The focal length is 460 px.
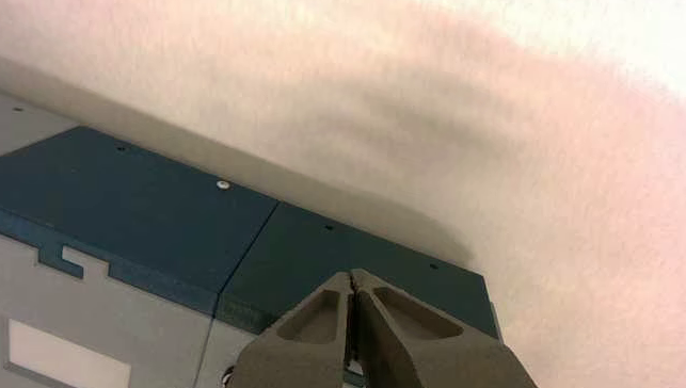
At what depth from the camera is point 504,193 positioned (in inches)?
7.95

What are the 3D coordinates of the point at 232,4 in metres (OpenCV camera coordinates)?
(-0.046, -0.079, 0.189)

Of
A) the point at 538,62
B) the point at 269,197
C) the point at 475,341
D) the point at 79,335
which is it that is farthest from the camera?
the point at 269,197

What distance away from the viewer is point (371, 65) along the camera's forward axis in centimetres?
18.8

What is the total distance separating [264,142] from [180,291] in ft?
0.283

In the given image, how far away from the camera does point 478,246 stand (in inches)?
8.40

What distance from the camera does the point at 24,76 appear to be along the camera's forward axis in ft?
0.711

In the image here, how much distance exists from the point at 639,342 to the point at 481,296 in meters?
0.100

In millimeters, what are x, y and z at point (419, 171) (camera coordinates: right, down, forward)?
(33, -10, 202)

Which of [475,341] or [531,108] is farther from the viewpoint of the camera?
[531,108]

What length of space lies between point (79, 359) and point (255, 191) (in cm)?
9.7

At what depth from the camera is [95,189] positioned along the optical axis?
0.167 metres

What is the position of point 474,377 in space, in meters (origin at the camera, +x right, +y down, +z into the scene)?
(0.020, 0.028, 0.069)

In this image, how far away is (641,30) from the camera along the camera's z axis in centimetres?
17.2

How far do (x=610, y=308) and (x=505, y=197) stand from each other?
81 millimetres

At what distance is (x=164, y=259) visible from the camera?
14.8 centimetres

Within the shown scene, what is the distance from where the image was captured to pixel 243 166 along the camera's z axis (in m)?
0.214

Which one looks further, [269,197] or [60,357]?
[269,197]

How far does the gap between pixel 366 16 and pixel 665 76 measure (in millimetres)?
115

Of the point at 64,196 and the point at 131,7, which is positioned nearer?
the point at 64,196

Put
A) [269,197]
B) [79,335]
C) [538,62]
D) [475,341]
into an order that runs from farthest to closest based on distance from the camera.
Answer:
1. [269,197]
2. [538,62]
3. [79,335]
4. [475,341]

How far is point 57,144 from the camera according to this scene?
0.185 meters

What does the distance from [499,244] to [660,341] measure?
9.7cm
